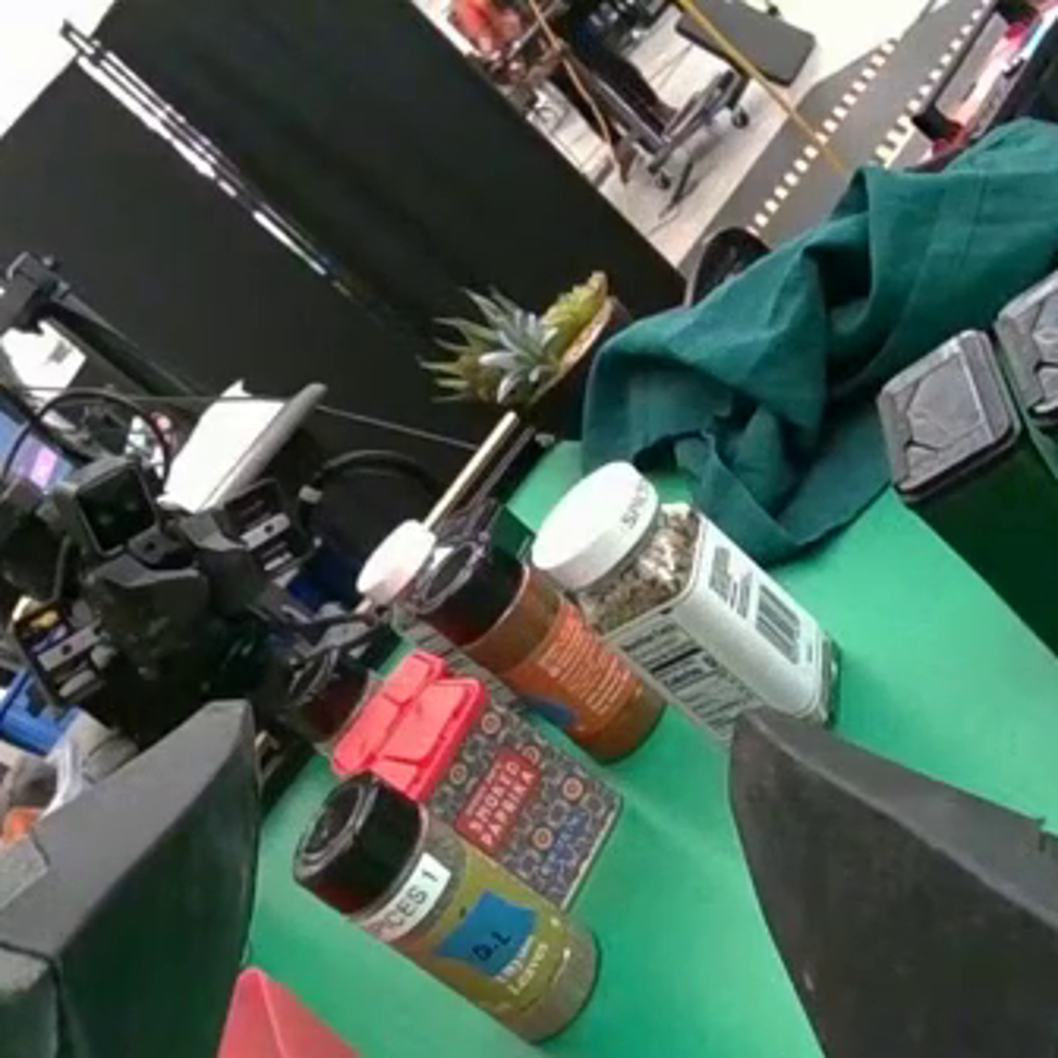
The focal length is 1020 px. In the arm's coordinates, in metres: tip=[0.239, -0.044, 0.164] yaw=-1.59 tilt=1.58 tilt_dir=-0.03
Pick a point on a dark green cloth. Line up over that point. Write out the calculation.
Dark green cloth: at (738, 379)
Spot straight below the gripper: right of the image
Gap right in the image ~ 0.079 m (measured in the arm's xy plane; from this camera angle, the point appears left of the landing spot)
Gap up in the image ~ 0.350 m
Image right, in the arm's axes = (cos(yaw), sin(yaw)) = (cos(-1.59), sin(-1.59)) = (-0.019, -1.000)
Image up, in the arm's axes = (-sin(yaw), cos(yaw)) = (1.000, -0.019)
Move = gap right * image right + gap up * image up = 0.079 * (-0.019, -1.000) + 0.350 * (1.000, -0.019) = (0.348, -0.086) m
Goal = tip + move = (0.239, -0.044) + (0.348, -0.086) = (0.587, -0.130) m
Length of the move = sqrt(0.348**2 + (-0.086)**2) = 0.358 m
Lined up to begin with (within 0.02 m)? 0.358 >= 0.02, so no
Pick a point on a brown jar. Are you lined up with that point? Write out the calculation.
Brown jar: at (492, 602)
Spot straight below the gripper: right of the image
Gap right in the image ~ -0.051 m
Gap up in the image ~ 0.277 m
Image right, in the arm's axes = (cos(yaw), sin(yaw)) = (cos(-1.59), sin(-1.59)) = (-0.019, -1.000)
Image up, in the arm's axes = (-sin(yaw), cos(yaw)) = (1.000, -0.019)
Move = gap right * image right + gap up * image up = -0.051 * (-0.019, -1.000) + 0.277 * (1.000, -0.019) = (0.278, 0.046) m
Goal = tip + move = (0.239, -0.044) + (0.278, 0.046) = (0.517, 0.002) m
Length of the move = sqrt(0.278**2 + 0.046**2) = 0.282 m
Lined up (within 0.02 m)? 0.282 >= 0.02, so no
